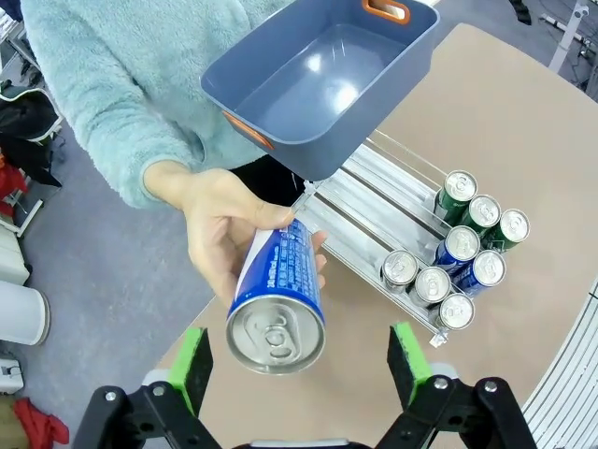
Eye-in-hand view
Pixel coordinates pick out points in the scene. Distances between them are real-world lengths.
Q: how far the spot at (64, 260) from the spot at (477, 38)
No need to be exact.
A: 247 cm
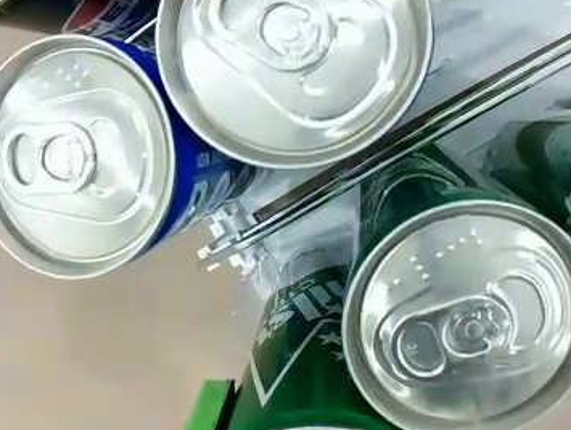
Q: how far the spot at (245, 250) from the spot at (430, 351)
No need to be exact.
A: 15 cm
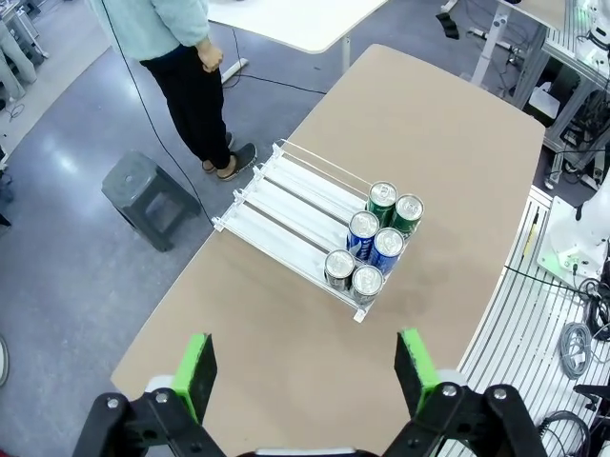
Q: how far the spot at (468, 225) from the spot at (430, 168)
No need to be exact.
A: 16 cm
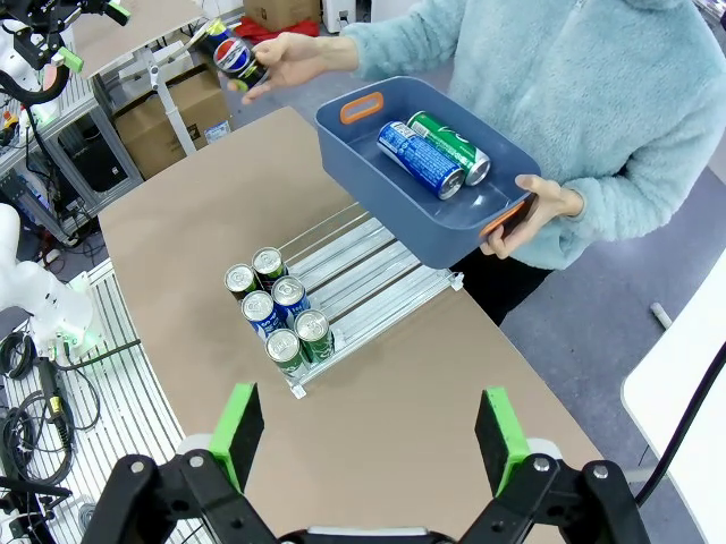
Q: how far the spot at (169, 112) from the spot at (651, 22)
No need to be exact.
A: 192 cm
